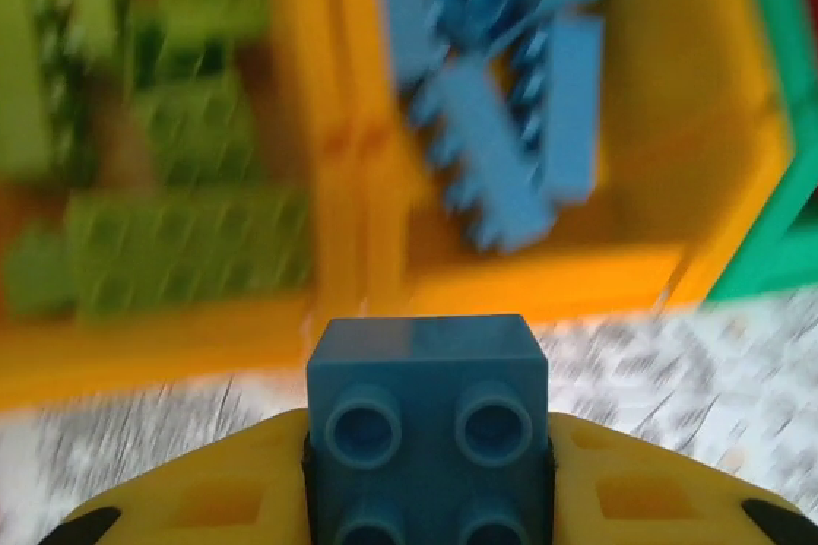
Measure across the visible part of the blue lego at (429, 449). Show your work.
True size ≈ 3.1 cm
Endpoints: (310, 449), (548, 449)
Size in the image = 548 − 310 = 238 px
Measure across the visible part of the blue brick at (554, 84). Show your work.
True size ≈ 6.5 cm
Endpoints: (550, 199), (558, 16)
Size in the image = √((558 − 550)² + (199 − 16)²) = 183 px
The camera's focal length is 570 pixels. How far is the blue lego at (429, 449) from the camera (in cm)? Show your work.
Depth = focal length × true size / size in the image = 570 × 3.1 / 238 = 7.4 cm
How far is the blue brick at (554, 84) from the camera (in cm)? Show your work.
Depth = focal length × true size / size in the image = 570 × 6.5 / 183 = 20.2 cm
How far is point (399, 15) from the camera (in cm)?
18.7
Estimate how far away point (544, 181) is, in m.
0.189
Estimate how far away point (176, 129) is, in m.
0.169
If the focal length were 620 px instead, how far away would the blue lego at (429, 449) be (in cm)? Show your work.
Depth = focal length × true size / size in the image = 620 × 3.1 / 238 = 8.1 cm
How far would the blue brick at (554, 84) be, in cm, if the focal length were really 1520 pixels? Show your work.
Depth = focal length × true size / size in the image = 1520 × 6.5 / 183 = 54.0 cm
